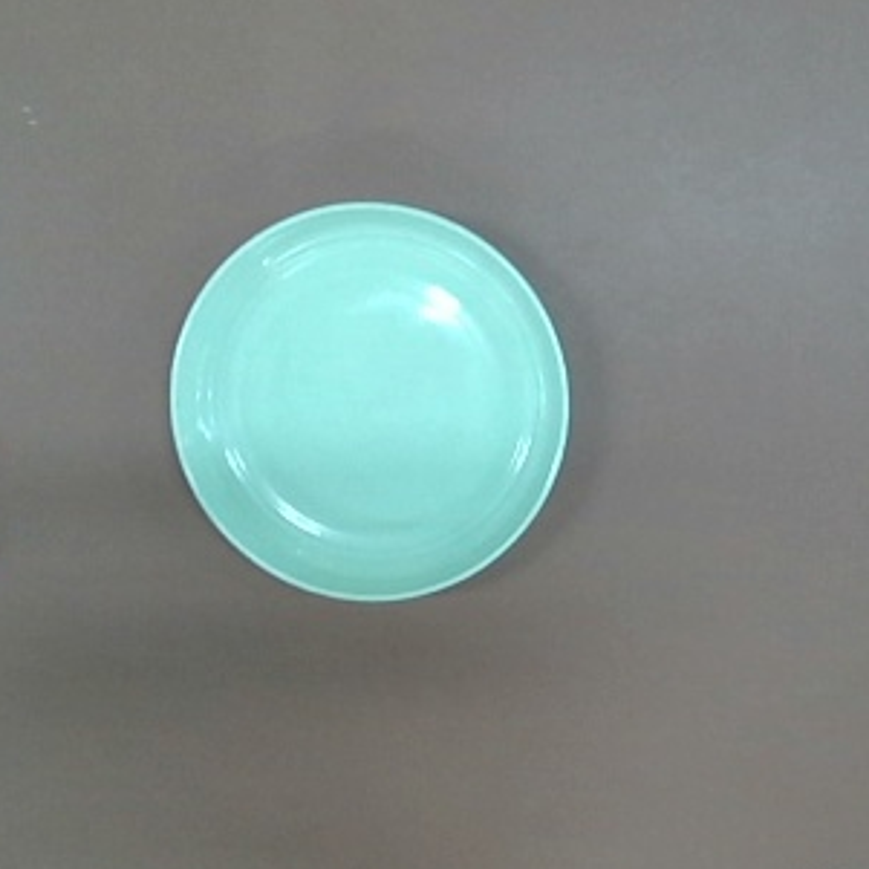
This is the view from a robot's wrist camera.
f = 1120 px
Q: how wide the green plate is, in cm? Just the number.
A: 19.8
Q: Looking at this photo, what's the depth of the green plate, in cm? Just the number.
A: 57.6
